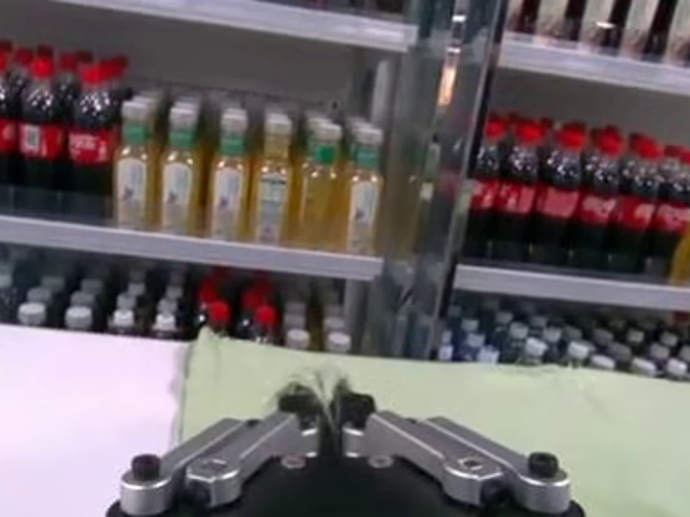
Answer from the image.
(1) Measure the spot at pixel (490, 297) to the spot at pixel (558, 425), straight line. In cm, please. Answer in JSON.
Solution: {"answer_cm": 89.2}
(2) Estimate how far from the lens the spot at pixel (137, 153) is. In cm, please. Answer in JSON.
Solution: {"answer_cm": 88.7}
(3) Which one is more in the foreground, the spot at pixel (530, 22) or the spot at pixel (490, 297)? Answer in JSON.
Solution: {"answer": "spot at pixel (530, 22)"}
